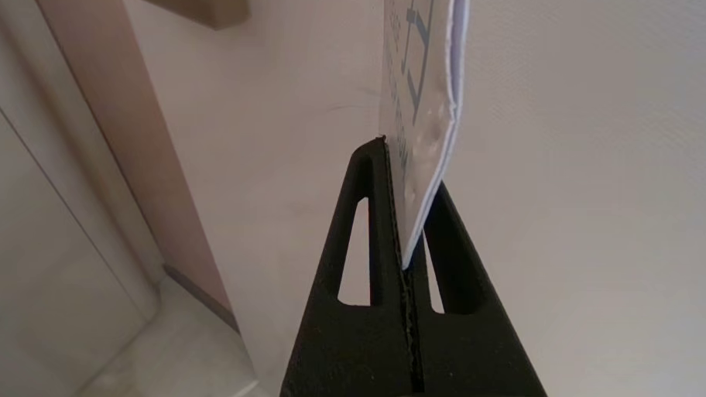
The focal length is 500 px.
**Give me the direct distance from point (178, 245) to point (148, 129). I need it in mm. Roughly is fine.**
334 mm

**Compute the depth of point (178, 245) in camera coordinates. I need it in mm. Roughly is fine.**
885 mm

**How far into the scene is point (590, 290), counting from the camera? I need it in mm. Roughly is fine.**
247 mm

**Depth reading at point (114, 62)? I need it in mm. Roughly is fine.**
530 mm

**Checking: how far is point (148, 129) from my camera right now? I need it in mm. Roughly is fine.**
604 mm

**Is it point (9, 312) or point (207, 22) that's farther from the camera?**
point (9, 312)

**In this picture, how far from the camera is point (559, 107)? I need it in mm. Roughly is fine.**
185 mm

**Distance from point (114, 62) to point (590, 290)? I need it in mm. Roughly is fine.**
510 mm

